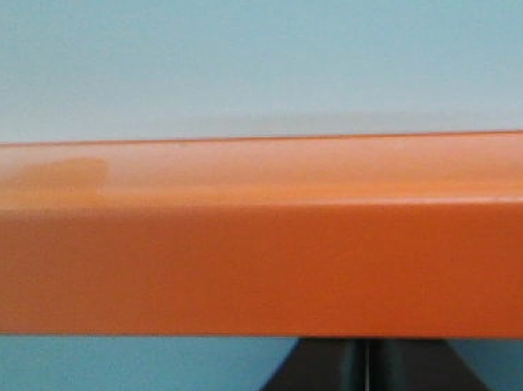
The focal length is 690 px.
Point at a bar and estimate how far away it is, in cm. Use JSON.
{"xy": [362, 243], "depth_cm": 8.7}
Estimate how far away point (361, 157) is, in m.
0.10
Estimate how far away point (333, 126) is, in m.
0.11
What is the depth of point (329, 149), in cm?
10.4
